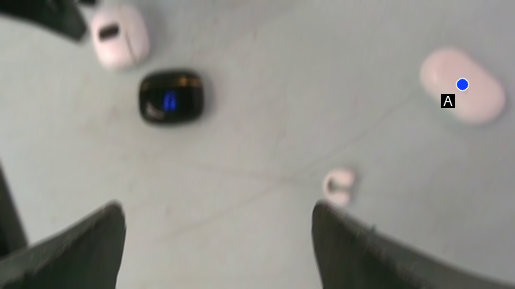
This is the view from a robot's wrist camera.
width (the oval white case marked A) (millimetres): 38
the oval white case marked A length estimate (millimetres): 67
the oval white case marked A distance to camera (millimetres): 288
